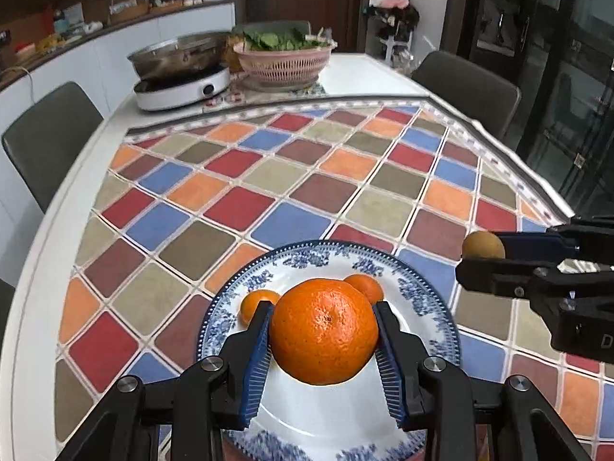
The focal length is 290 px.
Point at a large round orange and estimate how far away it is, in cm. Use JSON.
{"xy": [324, 331], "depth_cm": 8.5}
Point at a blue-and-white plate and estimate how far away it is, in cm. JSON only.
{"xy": [335, 432], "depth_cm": 18.1}
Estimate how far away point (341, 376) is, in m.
0.086
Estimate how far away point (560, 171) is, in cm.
105.2
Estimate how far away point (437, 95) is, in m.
0.701
